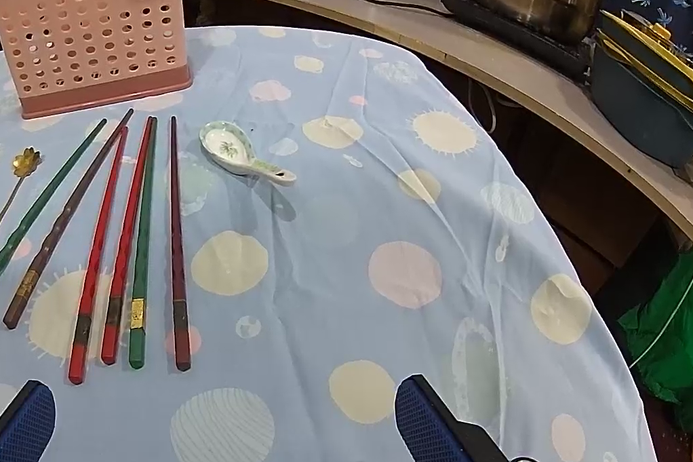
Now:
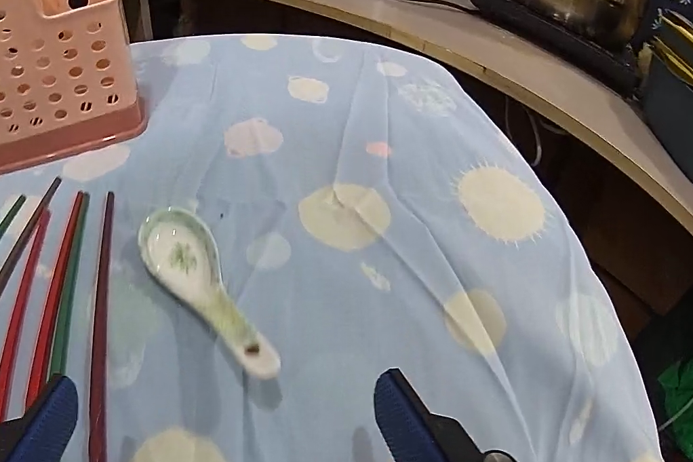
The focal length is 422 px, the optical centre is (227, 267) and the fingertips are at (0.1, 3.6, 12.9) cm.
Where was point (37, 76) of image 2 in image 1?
[121, 38]
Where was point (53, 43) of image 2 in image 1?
[136, 16]
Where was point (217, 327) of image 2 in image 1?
[255, 173]
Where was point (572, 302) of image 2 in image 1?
[494, 186]
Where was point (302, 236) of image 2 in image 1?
[305, 140]
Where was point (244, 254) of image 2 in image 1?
[268, 150]
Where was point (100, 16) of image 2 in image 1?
[170, 1]
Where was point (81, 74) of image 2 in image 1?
[151, 40]
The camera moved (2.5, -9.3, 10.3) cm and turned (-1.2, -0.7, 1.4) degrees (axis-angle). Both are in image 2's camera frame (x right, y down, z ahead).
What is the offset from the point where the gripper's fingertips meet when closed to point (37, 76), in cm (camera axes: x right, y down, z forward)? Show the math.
Match in image 1: (121, 38)
Lens distortion: too large to triangulate
Depth ≈ 23.8 cm
Right of the camera ≈ -12.6 cm
Down from the camera ≈ -12.7 cm
Offset = (right, down, depth) - fingertips = (-12.6, -12.7, 23.8) - (0.1, 3.6, 12.9) = (-12.7, -16.3, 10.9) cm
Is that point where the fingertips would close? no
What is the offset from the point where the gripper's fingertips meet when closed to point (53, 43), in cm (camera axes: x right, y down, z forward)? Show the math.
Match in image 1: (136, 16)
Lens distortion: too large to triangulate
Depth ≈ 22.3 cm
Right of the camera ≈ -11.1 cm
Down from the camera ≈ -14.2 cm
Offset = (right, down, depth) - fingertips = (-11.1, -14.2, 22.3) - (0.1, 3.6, 12.9) = (-11.2, -17.8, 9.4) cm
Is that point where the fingertips would close? no
